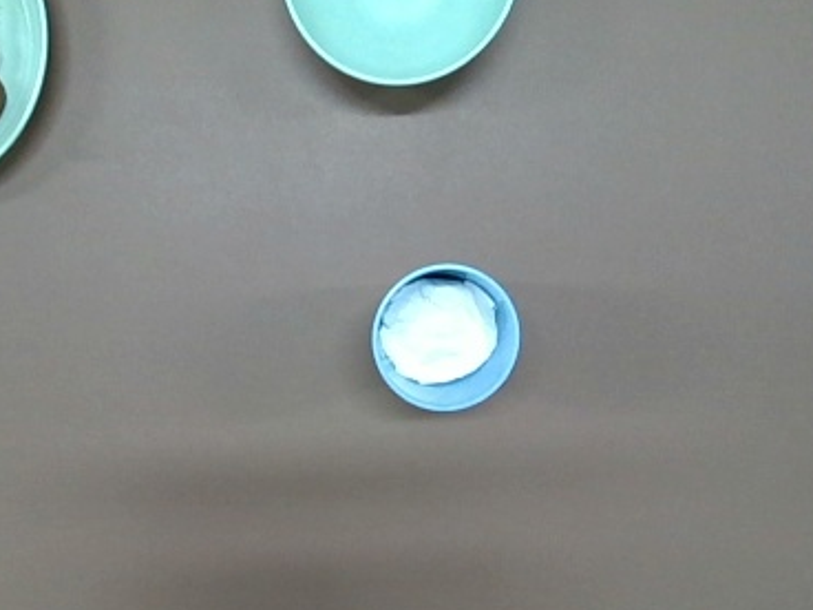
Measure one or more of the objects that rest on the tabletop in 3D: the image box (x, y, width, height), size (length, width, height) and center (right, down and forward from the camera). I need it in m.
small blue bowl: [371, 263, 150, 148]; [0.089, 0.088, 0.037]; [0.023, 0.019, 0.550] m

